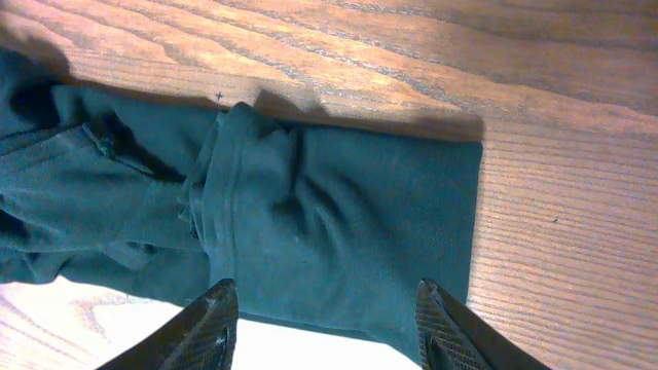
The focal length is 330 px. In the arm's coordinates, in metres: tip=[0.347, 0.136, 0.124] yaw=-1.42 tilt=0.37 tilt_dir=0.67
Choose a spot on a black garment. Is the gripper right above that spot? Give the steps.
Black garment: at (325, 211)
Where the gripper would land: (363, 218)
Offset right in the picture ≈ -0.025 m
Offset up in the picture ≈ 0.005 m
Picture right, in the arm's axes = (cos(yaw), sin(yaw)) = (cos(-1.42), sin(-1.42)) = (0.150, -0.989)
Picture up, in the arm's axes = (-sin(yaw), cos(yaw)) = (0.989, 0.150)
Move = offset right * picture right + offset up * picture up = -0.025 * (0.150, -0.989) + 0.005 * (0.989, 0.150) = (0.001, 0.025) m
New position = tip + move = (0.347, 0.136) + (0.001, 0.025) = (0.348, 0.161) m
Length of the move = sqrt(0.001^2 + 0.025^2) = 0.025 m
Lined up (within 0.02 m)? 0.025 >= 0.02, so no
